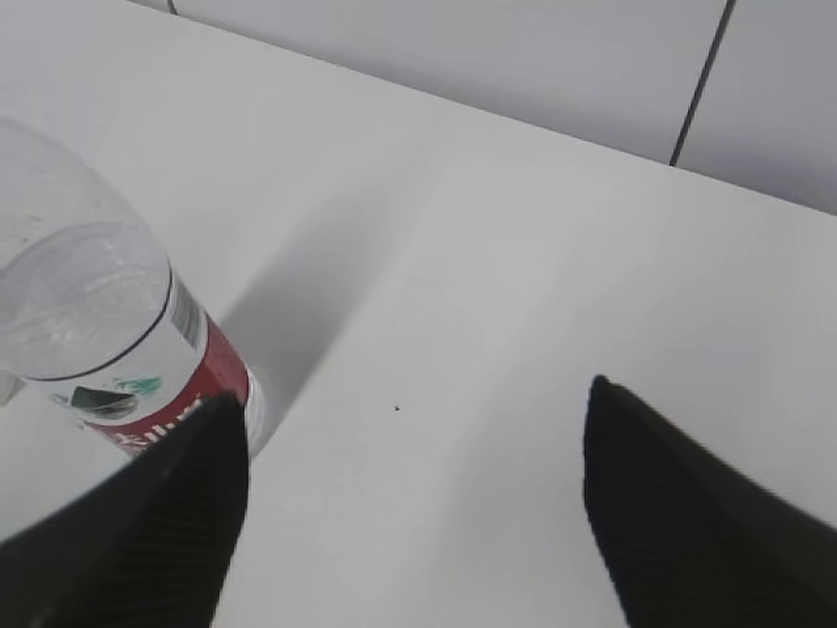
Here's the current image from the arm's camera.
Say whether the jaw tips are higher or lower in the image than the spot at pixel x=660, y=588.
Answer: higher
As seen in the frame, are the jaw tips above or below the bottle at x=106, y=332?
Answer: below
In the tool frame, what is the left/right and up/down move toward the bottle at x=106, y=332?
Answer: 9.5 centimetres to the left and 2.2 centimetres down
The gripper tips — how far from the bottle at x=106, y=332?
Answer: 12.6 centimetres
